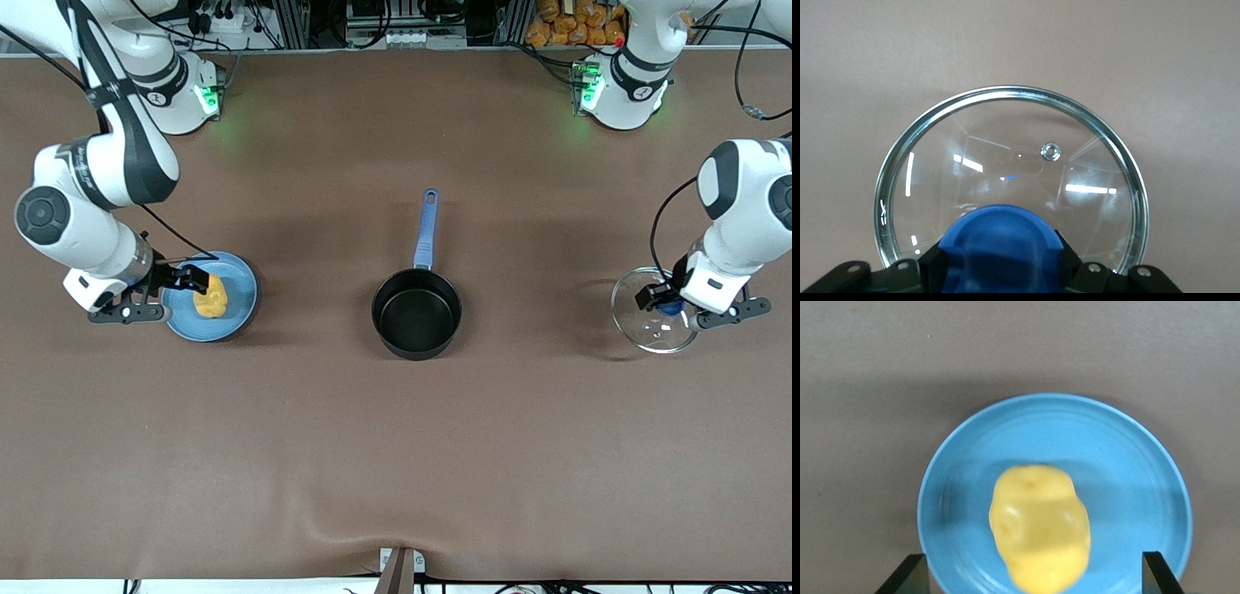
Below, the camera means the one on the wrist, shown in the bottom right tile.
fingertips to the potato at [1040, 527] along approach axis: 6.0 centimetres
